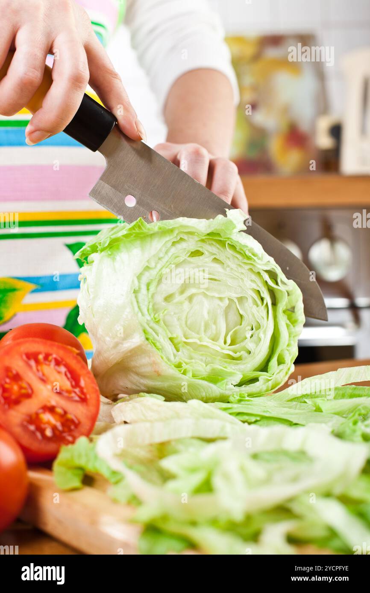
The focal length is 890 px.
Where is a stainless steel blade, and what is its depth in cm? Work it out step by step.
Location: (182, 202)
Endpoints: (100, 150), (327, 312)
Apparent size = sqrt((327 - 100)^2 + (312 - 150)^2) = 279 px
True size: about 17.0 cm
Distance from the camera = focal length * true size / apparent size = 890 * 17.0 / 279 = 54.2 cm
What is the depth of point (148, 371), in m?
0.513
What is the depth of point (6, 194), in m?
0.616
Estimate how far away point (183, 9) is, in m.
0.714
